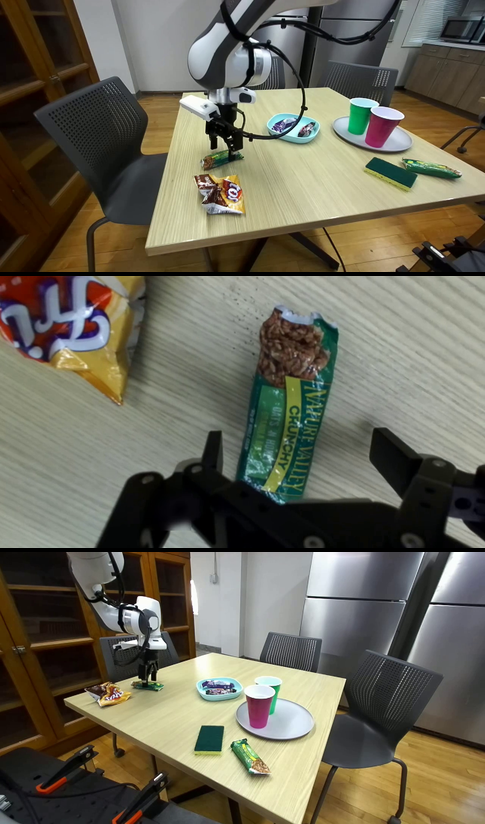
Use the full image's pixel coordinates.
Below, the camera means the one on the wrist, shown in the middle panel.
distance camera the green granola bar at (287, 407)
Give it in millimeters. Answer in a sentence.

Along the camera's viewing axis, the green granola bar at (287, 407) is 147 mm out.

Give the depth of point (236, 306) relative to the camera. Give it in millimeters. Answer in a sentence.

Point (236, 306) appears at a camera distance of 155 mm.

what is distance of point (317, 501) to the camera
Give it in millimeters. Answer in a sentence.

In this image, the depth of point (317, 501) is roughly 101 mm.

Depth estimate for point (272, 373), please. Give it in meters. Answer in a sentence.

The range from the camera to point (272, 373) is 0.144 m.

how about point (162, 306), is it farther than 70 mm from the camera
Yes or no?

yes

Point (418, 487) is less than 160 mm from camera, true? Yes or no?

yes

